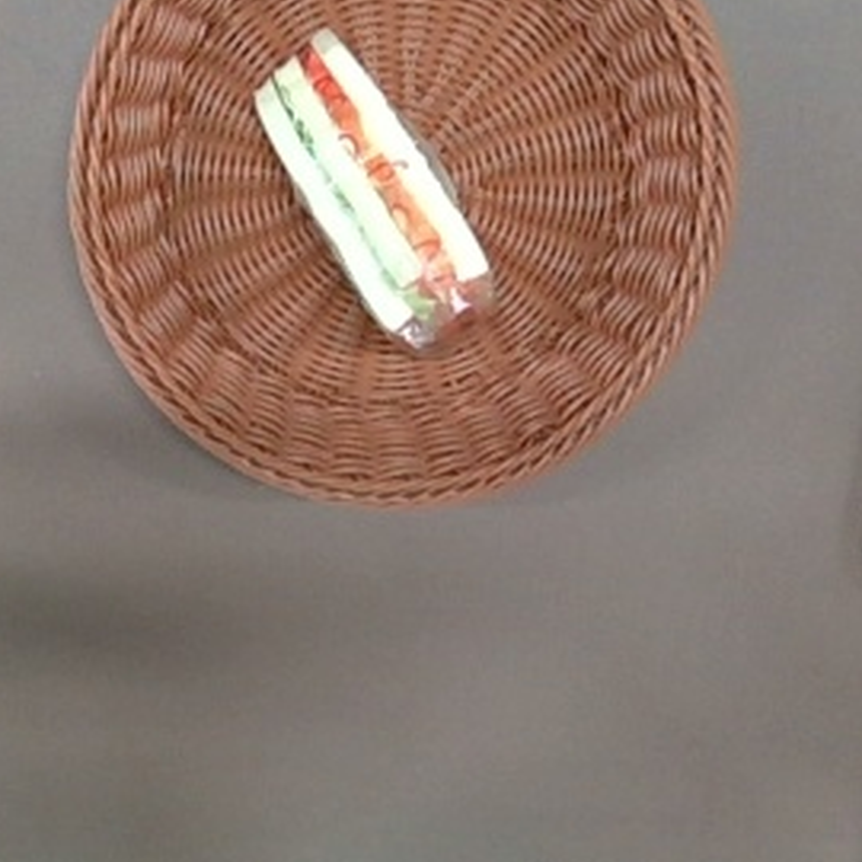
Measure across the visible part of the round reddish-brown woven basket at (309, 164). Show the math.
Actual size: about 28.9 cm
Edges: (71, 164), (732, 164)
Size in pixels = 732 - 71 = 661 px
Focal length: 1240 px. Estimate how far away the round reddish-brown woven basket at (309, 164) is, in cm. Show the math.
Distance from the camera = focal length * actual size / size in pixels = 1240 * 28.9 / 661 = 54.2 cm
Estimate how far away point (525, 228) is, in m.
0.592
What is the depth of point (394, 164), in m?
0.511
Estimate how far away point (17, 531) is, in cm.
65.5
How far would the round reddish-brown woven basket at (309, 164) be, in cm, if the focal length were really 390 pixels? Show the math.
Distance from the camera = focal length * actual size / size in pixels = 390 * 28.9 / 661 = 17.1 cm
